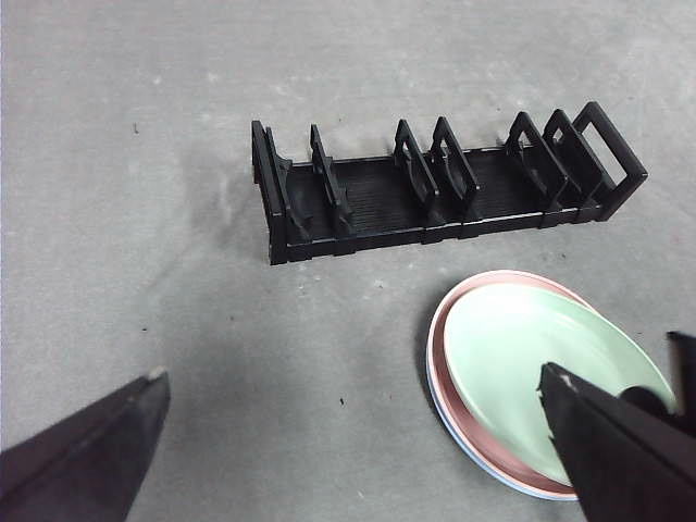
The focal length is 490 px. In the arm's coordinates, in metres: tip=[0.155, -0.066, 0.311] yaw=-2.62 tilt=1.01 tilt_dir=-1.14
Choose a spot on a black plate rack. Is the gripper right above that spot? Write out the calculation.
Black plate rack: pixel (397, 200)
Where the gripper would land: below the image
Gap right in the image ≈ 0.085 m
Gap up in the image ≈ 0.333 m
Image right, in the arm's axes = (cos(yaw), sin(yaw)) = (cos(-2.62), sin(-2.62)) = (-0.867, -0.498)
Image up, in the arm's axes = (-sin(yaw), cos(yaw)) = (0.498, -0.867)
Move = gap right × image right + gap up × image up = 0.085 × (-0.867, -0.498) + 0.333 × (0.498, -0.867) = (0.092, -0.331) m
Target = tip + move = (0.155, -0.066) + (0.092, -0.331) = (0.247, -0.397) m
Length of the move = √(0.092² + (-0.331)²) = 0.344 m
Lined up (within 0.02 m)? 0.344 ≥ 0.02, so no
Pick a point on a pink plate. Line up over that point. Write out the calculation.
Pink plate: pixel (482, 446)
Where the gripper would land: below the image
Gap right in the image ≈ 0.140 m
Gap up in the image ≈ 0.069 m
Image right, in the arm's axes = (cos(yaw), sin(yaw)) = (cos(-2.62), sin(-2.62)) = (-0.867, -0.498)
Image up, in the arm's axes = (-sin(yaw), cos(yaw)) = (0.498, -0.867)
Move = gap right × image right + gap up × image up = 0.140 × (-0.867, -0.498) + 0.069 × (0.498, -0.867) = (-0.087, -0.130) m
Target = tip + move = (0.155, -0.066) + (-0.087, -0.130) = (0.068, -0.196) m
Length of the move = √((-0.087)² + (-0.130)²) = 0.156 m
Lined up already (within 0.02 m)? 0.156 ≥ 0.02, so no
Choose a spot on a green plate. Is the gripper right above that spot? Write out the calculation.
Green plate: pixel (504, 328)
Where the gripper would land: below the image
Gap right in the image ≈ 0.174 m
Gap up in the image ≈ 0.173 m
Image right, in the arm's axes = (cos(yaw), sin(yaw)) = (cos(-2.62), sin(-2.62)) = (-0.867, -0.498)
Image up, in the arm's axes = (-sin(yaw), cos(yaw)) = (0.498, -0.867)
Move = gap right × image right + gap up × image up = 0.174 × (-0.867, -0.498) + 0.173 × (0.498, -0.867) = (-0.065, -0.237) m
Target = tip + move = (0.155, -0.066) + (-0.065, -0.237) = (0.090, -0.303) m
Length of the move = √((-0.065)² + (-0.237)²) = 0.246 m
Lined up (within 0.02 m)? 0.246 ≥ 0.02, so no
